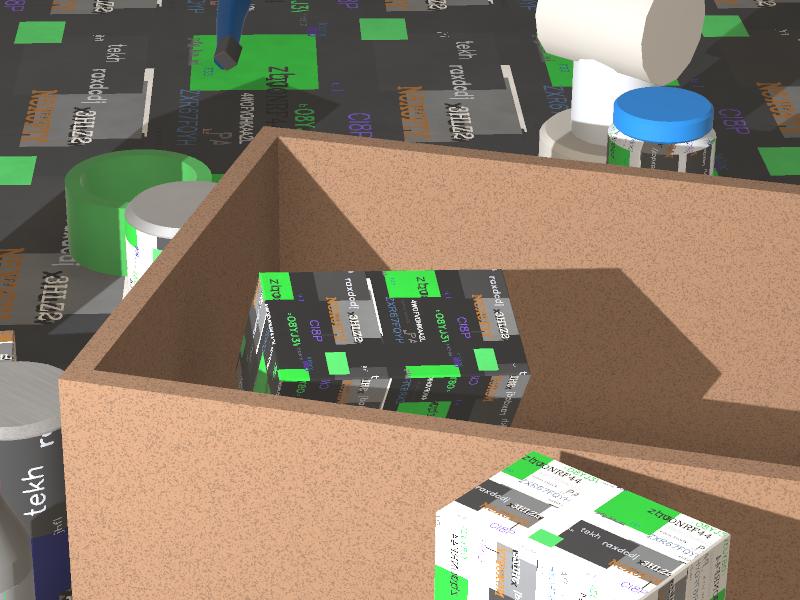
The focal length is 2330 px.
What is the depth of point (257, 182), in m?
1.245
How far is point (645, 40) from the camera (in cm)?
154.7
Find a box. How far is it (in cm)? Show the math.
Pixel: (388, 342)
Edge pixels: (249, 313), (523, 350)
Apparent size = sqrt((523 - 249)^2 + (350 - 313)^2) = 276 px
True size ≈ 13.5 cm
Depth = focal length * true size / apparent size = 2330 * 13.5 / 276 = 114.0 cm
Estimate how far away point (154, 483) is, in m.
1.037
